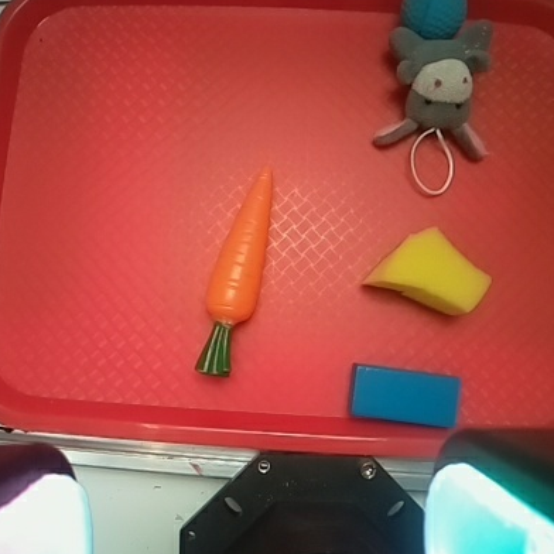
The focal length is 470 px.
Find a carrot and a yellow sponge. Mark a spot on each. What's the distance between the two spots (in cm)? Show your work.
Carrot: pixel (233, 284), depth: about 28.4 cm
Yellow sponge: pixel (426, 269), depth: about 27.3 cm
Offset in the image plane: about 11.4 cm
Depth offset = 28.4 - 27.3 = 1.1 cm
Total distance = sqrt(offset in the image plane^2 + depth offset^2) = sqrt(11.4^2 + 1.1^2) = 11.5 cm
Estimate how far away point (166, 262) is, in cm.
30.9
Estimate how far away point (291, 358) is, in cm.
30.0
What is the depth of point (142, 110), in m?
0.321
